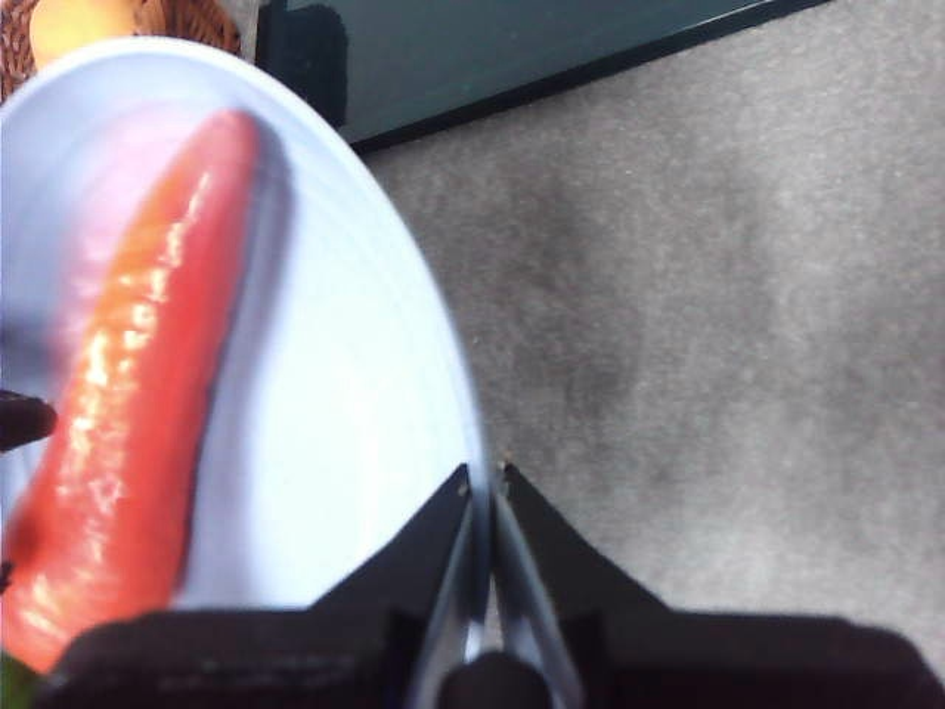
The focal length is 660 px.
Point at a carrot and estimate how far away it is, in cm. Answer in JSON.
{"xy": [135, 401], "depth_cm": 17.4}
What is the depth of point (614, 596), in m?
0.083
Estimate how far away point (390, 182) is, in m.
0.274
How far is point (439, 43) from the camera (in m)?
0.260
